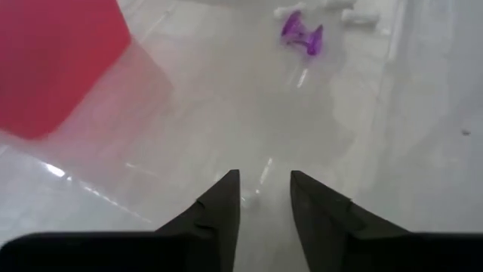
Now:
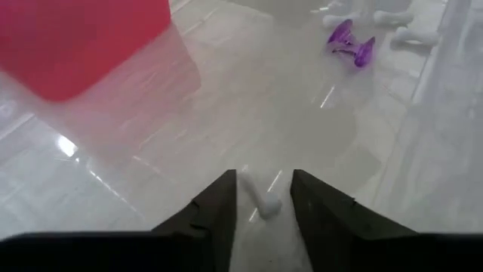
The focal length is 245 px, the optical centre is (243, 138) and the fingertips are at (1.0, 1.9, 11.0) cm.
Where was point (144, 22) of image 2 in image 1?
[106, 44]
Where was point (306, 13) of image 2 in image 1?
[258, 5]
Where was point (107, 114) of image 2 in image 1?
[89, 139]
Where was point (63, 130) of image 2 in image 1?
[49, 162]
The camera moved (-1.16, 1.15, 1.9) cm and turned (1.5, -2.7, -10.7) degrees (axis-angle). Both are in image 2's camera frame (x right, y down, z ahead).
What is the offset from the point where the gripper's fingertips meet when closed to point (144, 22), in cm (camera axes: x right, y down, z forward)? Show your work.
Match in image 1: (106, 44)
Lens distortion: small
With the camera's turn undone = (106, 44) rotated by (-1.5, 2.7, 10.7) degrees = (140, 31)
Parallax in y = 31 − 22 = 9 px, too small to triangulate
Estimated depth ≈ 16.1 cm
Right of the camera = (x − centre x) × depth / focal length = (144 − 243) × 16.1 / 245 = -6.5 cm
Down from the camera = (y − centre y) × depth / focal length = (22 − 138) × 16.1 / 245 = -7.6 cm
From the fingertips = (right, down, depth) − fingertips = (-6.5, -7.6, 16.1) − (1.0, 1.9, 11.0) = (-7.5, -9.5, 5.1) cm
Between the fingers? no
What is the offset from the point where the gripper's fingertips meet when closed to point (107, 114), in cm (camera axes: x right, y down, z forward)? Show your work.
Match in image 1: (89, 139)
Lens distortion: small
With the camera's turn undone = (89, 139) rotated by (-1.5, 2.7, 10.7) degrees = (107, 119)
Parallax in y = 119 − 114 = 5 px, too small to triangulate
Estimated depth ≈ 13.5 cm
Right of the camera = (x − centre x) × depth / focal length = (107 − 243) × 13.5 / 245 = -7.5 cm
Down from the camera = (y − centre y) × depth / focal length = (114 − 138) × 13.5 / 245 = -1.3 cm
From the fingertips = (right, down, depth) − fingertips = (-7.5, -1.3, 13.5) − (1.0, 1.9, 11.0) = (-8.5, -3.2, 2.5) cm
Between the fingers? no
